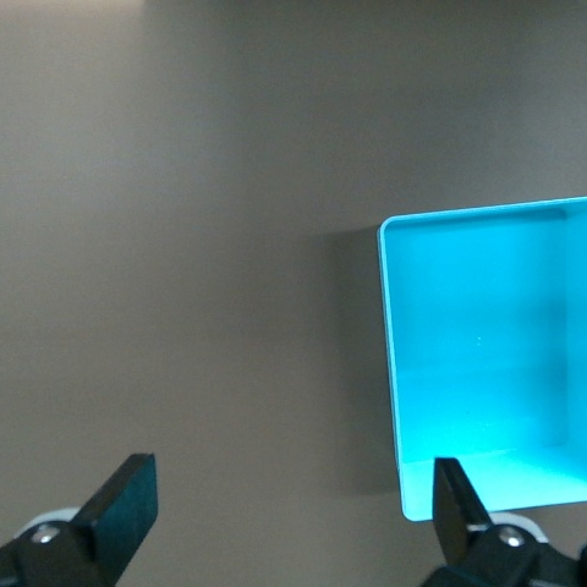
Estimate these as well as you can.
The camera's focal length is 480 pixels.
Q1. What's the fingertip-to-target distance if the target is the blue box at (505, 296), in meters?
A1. about 0.442 m

